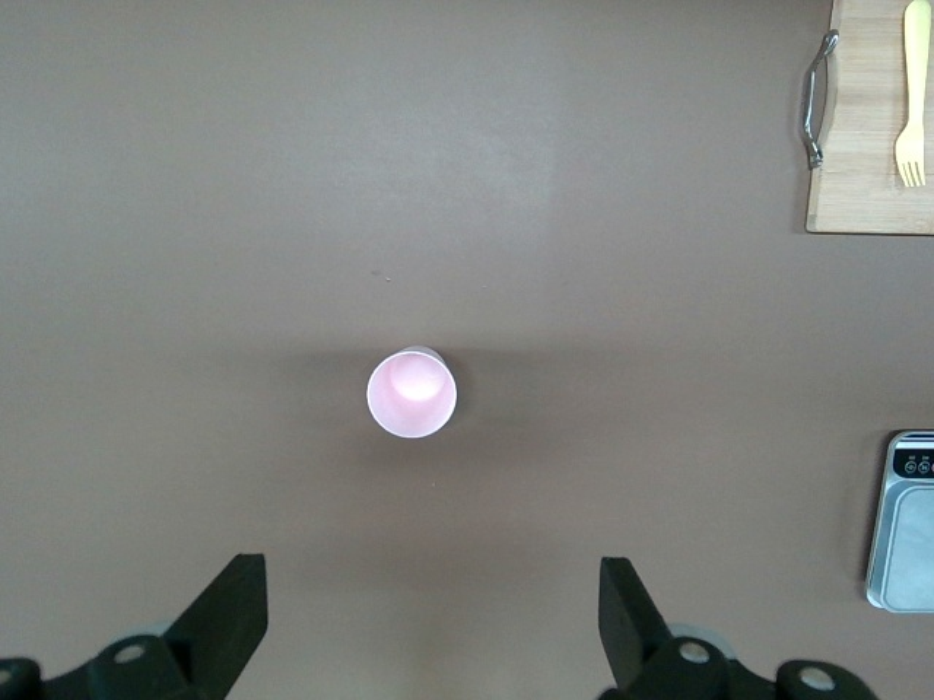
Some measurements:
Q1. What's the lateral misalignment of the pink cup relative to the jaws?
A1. 49 millimeters left.

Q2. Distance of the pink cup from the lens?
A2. Its depth is about 564 millimeters.

